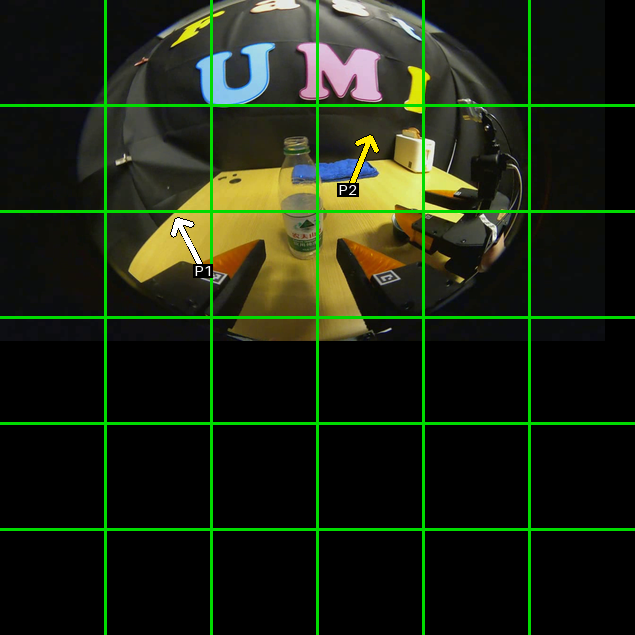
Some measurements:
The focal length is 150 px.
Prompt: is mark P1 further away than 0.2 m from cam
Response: yes

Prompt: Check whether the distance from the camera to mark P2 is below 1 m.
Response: yes

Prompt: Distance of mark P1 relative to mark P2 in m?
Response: 0.845 m

